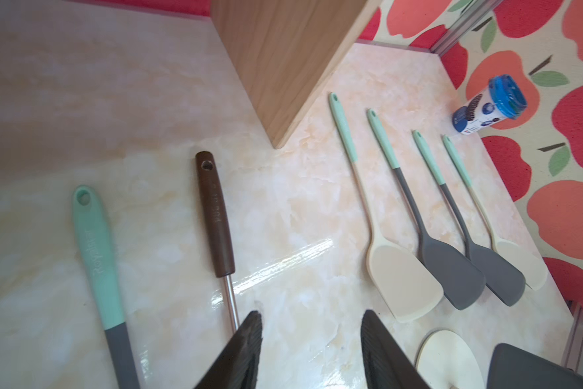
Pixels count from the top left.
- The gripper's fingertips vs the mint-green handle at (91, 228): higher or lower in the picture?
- lower
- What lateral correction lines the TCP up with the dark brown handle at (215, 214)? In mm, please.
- 93 mm to the left
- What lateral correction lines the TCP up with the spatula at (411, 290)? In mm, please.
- 120 mm to the right
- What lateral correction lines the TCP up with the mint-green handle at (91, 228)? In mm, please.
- 173 mm to the left
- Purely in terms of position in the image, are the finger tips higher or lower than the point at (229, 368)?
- higher
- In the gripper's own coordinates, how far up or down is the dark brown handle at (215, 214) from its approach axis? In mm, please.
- 23 mm down
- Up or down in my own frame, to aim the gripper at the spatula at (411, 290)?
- down
